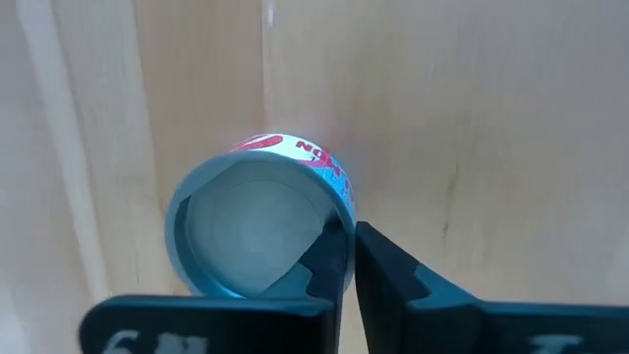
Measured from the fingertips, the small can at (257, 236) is 3.3 centimetres away.
